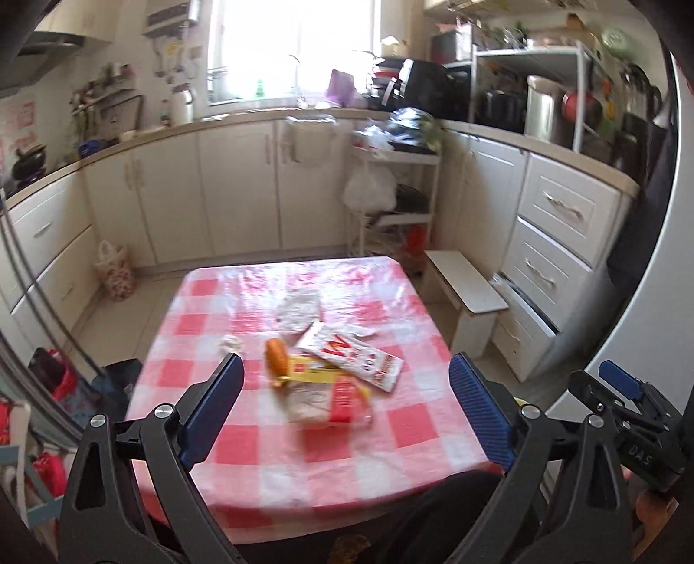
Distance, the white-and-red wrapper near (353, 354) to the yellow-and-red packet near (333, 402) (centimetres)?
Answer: Around 8.8 centimetres
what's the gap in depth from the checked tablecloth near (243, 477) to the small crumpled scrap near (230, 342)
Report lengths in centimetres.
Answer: Around 15.5 centimetres
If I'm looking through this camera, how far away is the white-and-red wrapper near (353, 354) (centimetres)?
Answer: Around 37.7 centimetres
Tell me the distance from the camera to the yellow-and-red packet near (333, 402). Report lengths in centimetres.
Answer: Around 30.5 centimetres
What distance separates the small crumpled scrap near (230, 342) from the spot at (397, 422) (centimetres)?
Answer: Around 26.9 centimetres
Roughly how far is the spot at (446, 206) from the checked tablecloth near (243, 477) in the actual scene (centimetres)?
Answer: Around 119.7 centimetres
